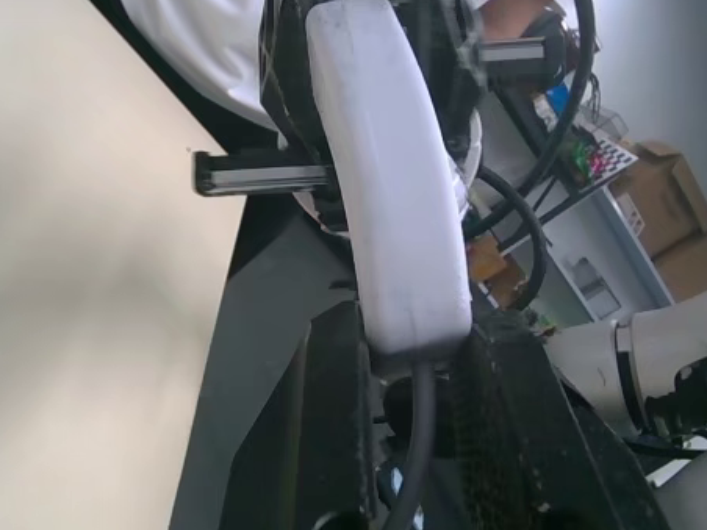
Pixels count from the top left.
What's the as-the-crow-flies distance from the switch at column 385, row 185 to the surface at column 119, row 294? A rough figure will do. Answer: Approx. 33 cm
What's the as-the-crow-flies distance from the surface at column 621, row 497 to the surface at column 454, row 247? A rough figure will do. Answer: Approx. 3 cm
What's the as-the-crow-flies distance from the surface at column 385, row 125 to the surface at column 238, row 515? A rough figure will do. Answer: Approx. 5 cm
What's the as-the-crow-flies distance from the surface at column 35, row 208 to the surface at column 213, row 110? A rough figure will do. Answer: Approx. 44 cm
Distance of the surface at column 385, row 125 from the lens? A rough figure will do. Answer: Approx. 8 cm
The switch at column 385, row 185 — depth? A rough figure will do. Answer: Approx. 8 cm
